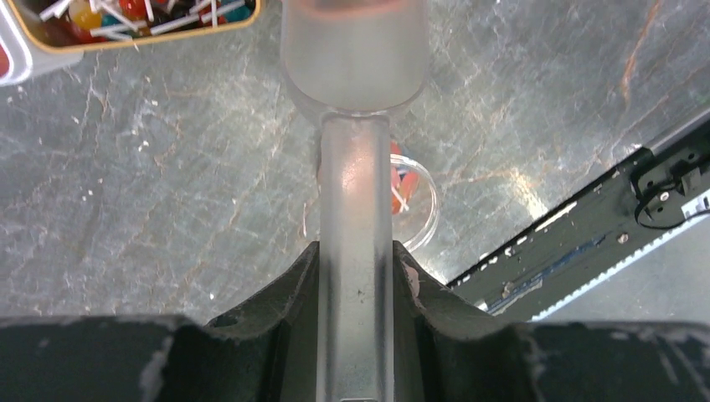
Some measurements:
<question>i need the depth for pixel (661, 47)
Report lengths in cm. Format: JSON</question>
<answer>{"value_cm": 28.2}</answer>
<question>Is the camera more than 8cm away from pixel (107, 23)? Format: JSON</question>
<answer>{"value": true}</answer>
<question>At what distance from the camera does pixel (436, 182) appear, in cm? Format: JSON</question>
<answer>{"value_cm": 31.1}</answer>
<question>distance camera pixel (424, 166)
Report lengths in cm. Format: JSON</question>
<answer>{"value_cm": 30.2}</answer>
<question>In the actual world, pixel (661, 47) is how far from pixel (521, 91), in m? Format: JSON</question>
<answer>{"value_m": 0.116}</answer>
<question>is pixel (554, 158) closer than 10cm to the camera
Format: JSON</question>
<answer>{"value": false}</answer>
